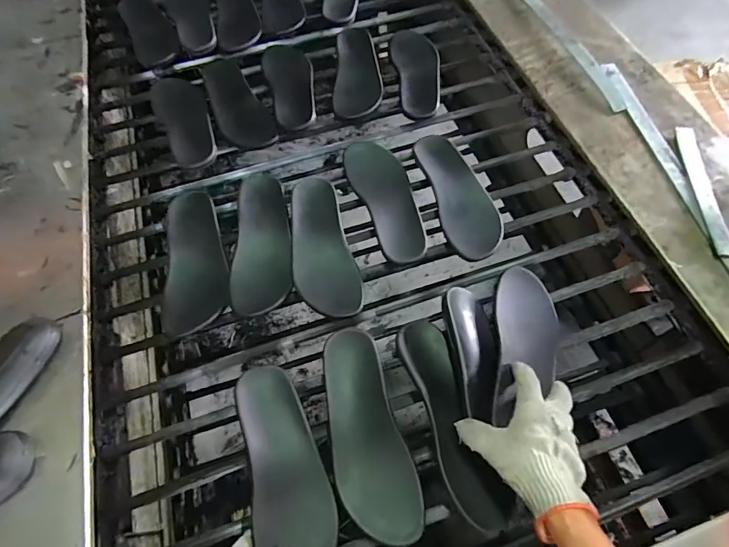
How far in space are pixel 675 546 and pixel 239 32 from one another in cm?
112.5

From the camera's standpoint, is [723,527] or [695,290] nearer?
[723,527]

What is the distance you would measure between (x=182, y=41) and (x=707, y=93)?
1081 mm

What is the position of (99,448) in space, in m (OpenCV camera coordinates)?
(-0.322, 0.214, 0.546)

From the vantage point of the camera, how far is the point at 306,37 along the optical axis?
3.033 ft

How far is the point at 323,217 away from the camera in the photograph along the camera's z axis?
0.661m

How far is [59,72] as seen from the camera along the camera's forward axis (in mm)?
873

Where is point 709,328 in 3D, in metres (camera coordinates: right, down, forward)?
(0.454, 0.072, 0.538)

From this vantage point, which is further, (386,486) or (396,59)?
(396,59)

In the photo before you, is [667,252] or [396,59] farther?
[396,59]

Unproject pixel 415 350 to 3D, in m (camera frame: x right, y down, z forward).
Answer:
(0.068, 0.099, 0.547)

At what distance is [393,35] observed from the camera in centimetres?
88.0

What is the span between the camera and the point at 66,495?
493 millimetres

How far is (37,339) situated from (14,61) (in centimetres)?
64.0

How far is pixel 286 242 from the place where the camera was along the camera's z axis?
2.139 ft

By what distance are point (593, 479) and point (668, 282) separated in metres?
0.727

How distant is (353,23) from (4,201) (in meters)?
0.711

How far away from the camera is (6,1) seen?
98.1 cm

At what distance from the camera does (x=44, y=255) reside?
0.654 m

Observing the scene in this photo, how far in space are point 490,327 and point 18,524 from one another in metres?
0.583

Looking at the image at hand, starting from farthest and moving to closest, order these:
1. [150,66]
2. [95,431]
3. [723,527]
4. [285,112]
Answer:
[150,66], [285,112], [95,431], [723,527]

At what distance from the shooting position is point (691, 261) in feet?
1.873

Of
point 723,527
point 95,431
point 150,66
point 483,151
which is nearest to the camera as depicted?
point 723,527
